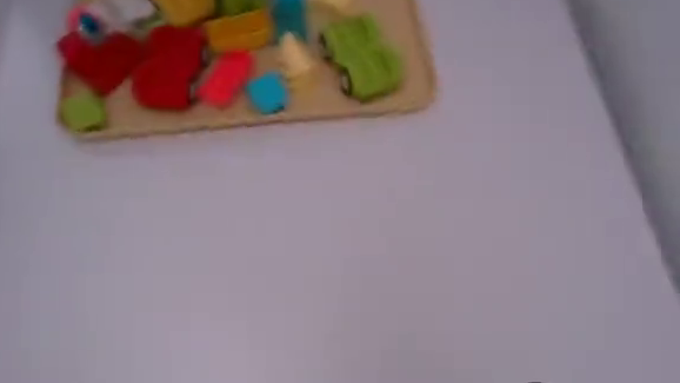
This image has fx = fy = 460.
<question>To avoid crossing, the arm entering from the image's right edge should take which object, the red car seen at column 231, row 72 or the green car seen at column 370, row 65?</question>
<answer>The green car.</answer>
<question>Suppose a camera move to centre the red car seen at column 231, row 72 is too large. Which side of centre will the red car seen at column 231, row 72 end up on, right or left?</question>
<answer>Right.</answer>
